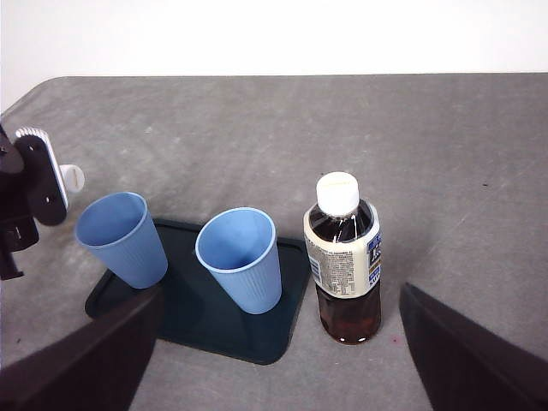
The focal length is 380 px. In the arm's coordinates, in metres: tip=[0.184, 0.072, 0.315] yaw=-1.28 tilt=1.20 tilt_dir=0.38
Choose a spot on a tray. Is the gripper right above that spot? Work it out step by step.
Tray: at (204, 320)
Where the gripper would land: below the image
Gap right in the image ≈ -0.154 m
Gap up in the image ≈ 0.166 m
Image right, in the arm's axes = (cos(yaw), sin(yaw)) = (cos(-1.28), sin(-1.28)) = (0.287, -0.958)
Image up, in the arm's axes = (-sin(yaw), cos(yaw)) = (0.958, 0.287)
Move = gap right · image right + gap up · image up = -0.154 · (0.287, -0.958) + 0.166 · (0.958, 0.287) = (0.115, 0.195) m
Goal = tip + move = (0.184, 0.072) + (0.115, 0.195) = (0.299, 0.267) m
Distance to move = √(0.115² + 0.195²) = 0.226 m
Lined up (within 0.02 m)? 0.226 ≥ 0.02, so no
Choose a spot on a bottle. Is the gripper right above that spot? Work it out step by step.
Bottle: at (343, 239)
Where the gripper would land: below the image
Gap right in the image ≈ 0.020 m
Gap up in the image ≈ 0.123 m
Image right, in the arm's axes = (cos(yaw), sin(yaw)) = (cos(-1.28), sin(-1.28)) = (0.287, -0.958)
Image up, in the arm's axes = (-sin(yaw), cos(yaw)) = (0.958, 0.287)
Move = gap right · image right + gap up · image up = 0.020 · (0.287, -0.958) + 0.123 · (0.958, 0.287) = (0.124, 0.016) m
Goal = tip + move = (0.184, 0.072) + (0.124, 0.016) = (0.308, 0.088) m
Distance to move = √(0.124² + 0.016²) = 0.125 m
Lined up (within 0.02 m)? 0.125 ≥ 0.02, so no
